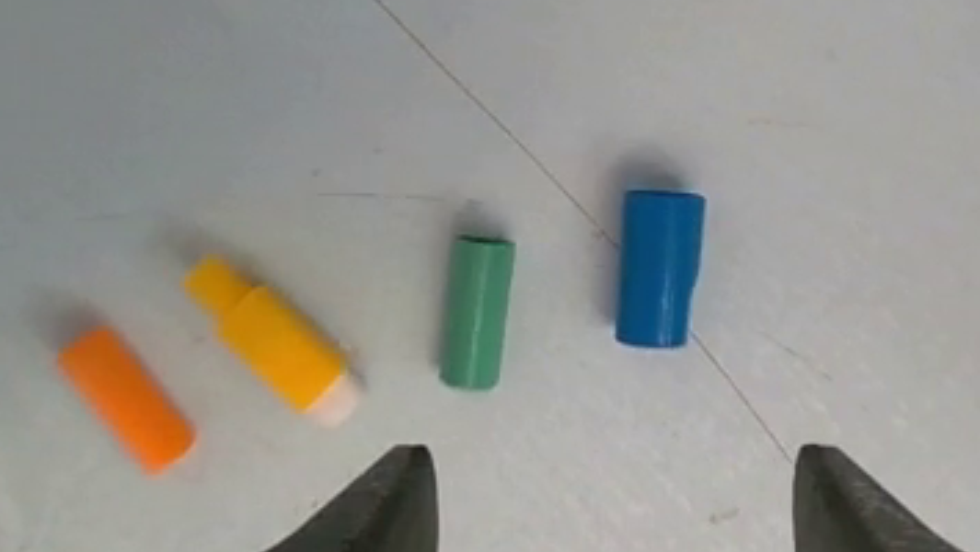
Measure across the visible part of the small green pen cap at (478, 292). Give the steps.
Actual span ≈ 3.0 cm
Endpoints: (467, 386), (485, 239)
Apparent span = sqrt((485 - 467)^2 + (386 - 239)^2) = 148 px
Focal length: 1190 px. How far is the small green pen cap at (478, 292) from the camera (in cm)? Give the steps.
Distance = focal length * actual span / apparent span = 1190 * 3.0 / 148 = 24.1 cm
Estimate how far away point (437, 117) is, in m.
0.24
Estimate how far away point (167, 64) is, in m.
0.23
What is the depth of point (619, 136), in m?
0.24
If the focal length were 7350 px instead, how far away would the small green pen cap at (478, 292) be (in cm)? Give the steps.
Distance = focal length * actual span / apparent span = 7350 * 3.0 / 148 = 149.0 cm
